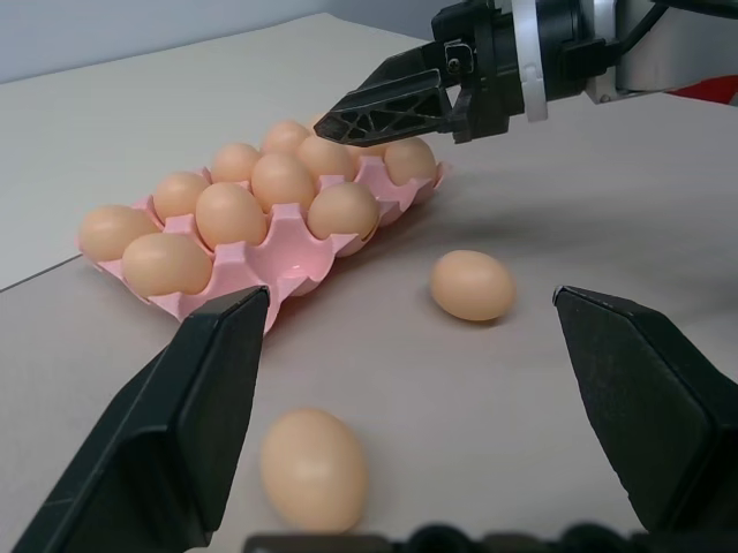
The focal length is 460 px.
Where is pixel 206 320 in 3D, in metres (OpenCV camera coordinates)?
(-0.028, 0.007, 0.077)

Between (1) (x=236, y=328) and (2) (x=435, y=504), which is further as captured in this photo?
(2) (x=435, y=504)

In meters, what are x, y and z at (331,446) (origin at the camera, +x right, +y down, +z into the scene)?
(-0.014, 0.061, 0.165)

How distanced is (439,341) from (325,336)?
0.204ft

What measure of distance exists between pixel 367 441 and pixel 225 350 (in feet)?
0.46

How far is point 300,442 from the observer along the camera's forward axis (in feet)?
0.54

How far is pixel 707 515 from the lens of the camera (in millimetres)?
63

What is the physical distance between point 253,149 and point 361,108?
0.12 metres

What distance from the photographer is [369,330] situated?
25.4cm

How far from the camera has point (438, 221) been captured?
334 millimetres

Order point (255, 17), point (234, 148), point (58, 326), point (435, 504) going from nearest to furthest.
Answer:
1. point (435, 504)
2. point (58, 326)
3. point (234, 148)
4. point (255, 17)

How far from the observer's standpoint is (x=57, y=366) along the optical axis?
0.23 meters

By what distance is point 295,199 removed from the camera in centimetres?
28.7

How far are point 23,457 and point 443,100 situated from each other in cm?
24.6

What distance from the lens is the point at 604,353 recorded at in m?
0.08

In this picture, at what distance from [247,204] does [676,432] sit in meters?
0.24

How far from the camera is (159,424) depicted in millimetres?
59

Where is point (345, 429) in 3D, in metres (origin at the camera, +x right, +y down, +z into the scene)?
(-0.009, 0.058, 0.176)

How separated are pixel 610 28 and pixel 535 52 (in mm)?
32

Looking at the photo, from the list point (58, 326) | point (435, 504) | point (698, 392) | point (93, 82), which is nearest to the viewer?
point (698, 392)

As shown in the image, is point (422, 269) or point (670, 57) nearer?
point (670, 57)

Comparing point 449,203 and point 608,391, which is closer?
point 608,391

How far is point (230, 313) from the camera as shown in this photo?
8.1cm
